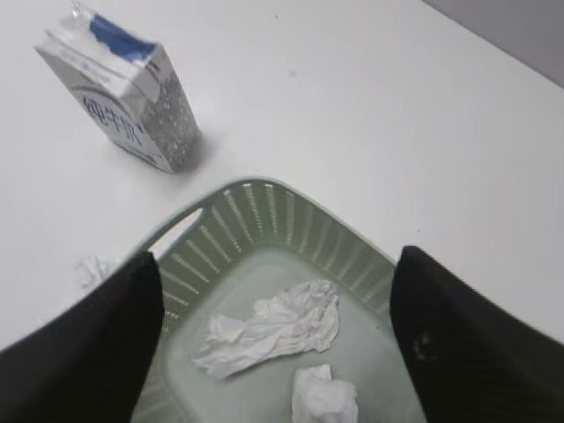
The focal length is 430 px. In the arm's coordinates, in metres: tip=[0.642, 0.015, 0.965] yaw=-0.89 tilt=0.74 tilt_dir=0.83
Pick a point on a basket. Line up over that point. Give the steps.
Basket: at (265, 212)
Where the gripper would land: (310, 312)
Gap right in the picture ≈ -0.023 m
Gap up in the picture ≈ 0.056 m
Picture right, in the arm's axes = (cos(yaw), sin(yaw)) = (cos(-0.89), sin(-0.89)) = (0.629, -0.777)
Picture up, in the arm's axes = (-sin(yaw), cos(yaw)) = (0.777, 0.629)
Move = gap right × picture right + gap up × picture up = -0.023 × (0.629, -0.777) + 0.056 × (0.777, 0.629) = (0.029, 0.053) m
Goal = tip + move = (0.642, 0.015) + (0.029, 0.053) = (0.671, 0.068) m
Length of the move = √(0.029² + 0.053²) = 0.060 m
Lined up already (within 0.02 m)? 0.060 ≥ 0.02, so no
